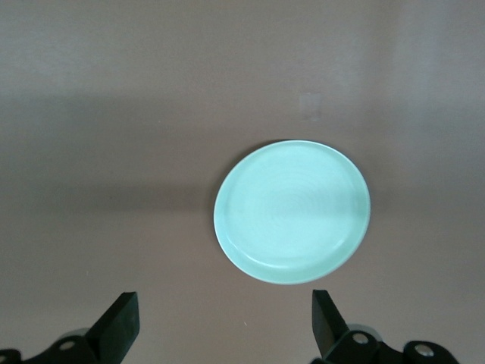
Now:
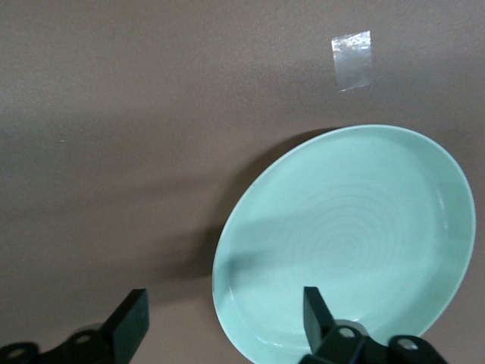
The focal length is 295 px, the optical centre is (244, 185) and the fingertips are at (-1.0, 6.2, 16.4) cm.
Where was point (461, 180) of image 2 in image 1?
[362, 182]
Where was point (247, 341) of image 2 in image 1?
[229, 249]
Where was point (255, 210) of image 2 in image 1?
[243, 176]
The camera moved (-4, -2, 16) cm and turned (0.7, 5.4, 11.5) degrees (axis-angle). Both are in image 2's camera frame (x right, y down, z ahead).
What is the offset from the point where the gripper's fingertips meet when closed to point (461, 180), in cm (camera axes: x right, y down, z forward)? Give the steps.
Match in image 1: (362, 182)
Lens distortion: small
Without the rotation = (362, 182) rotated by (-0.7, -5.4, -11.5) degrees = (328, 166)
Disparity in x = 328 - 461 = -133 px
Pixels from centre = 328 - 244 = 84 px
Depth = (focal length * move right - pixels from centre * move ahead) / disparity = (295 * (-4) - 84 * 16) / (-133) = (-1180 - 1344) / (-133) = -2524 / (-133) = 19.0 cm
Right of the camera = (x - centre x) * depth / focal length = (461 - 244) * 19.0 / 295 = 14.0 cm
Down from the camera = (y - centre y) * depth / focal length = (180 - 185) * 19.0 / 295 = -0.3 cm
Offset = (right, down, depth) - fingertips = (14.0, -0.3, 19.0) - (-1.0, 6.2, 16.4) = (15.0, -6.5, 2.6) cm
Would the fingertips close on that exact spot? no
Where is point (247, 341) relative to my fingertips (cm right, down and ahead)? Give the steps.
Match in image 1: (229, 249)
Lens distortion: small
Without the rotation = (229, 249) rotated by (-0.7, -5.4, -11.5) degrees = (215, 258)
Disparity in y = 258 - 341 = -83 px
Pixels from centre = 258 - 185 = 73 px
Depth = (focal length * move down - pixels from centre * move ahead) / disparity = (295 * (-2) - 73 * 16) / (-83) = (-590 - 1168) / (-83) = -1758 / (-83) = 21.2 cm
Right of the camera = (x - centre x) * depth / focal length = (247 - 244) * 21.2 / 295 = 0.2 cm
Down from the camera = (y - centre y) * depth / focal length = (341 - 185) * 21.2 / 295 = 11.2 cm
Offset = (right, down, depth) - fingertips = (0.2, 11.2, 21.2) - (-1.0, 6.2, 16.4) = (1.2, 5.0, 4.8) cm
Would the fingertips close on that exact spot? no
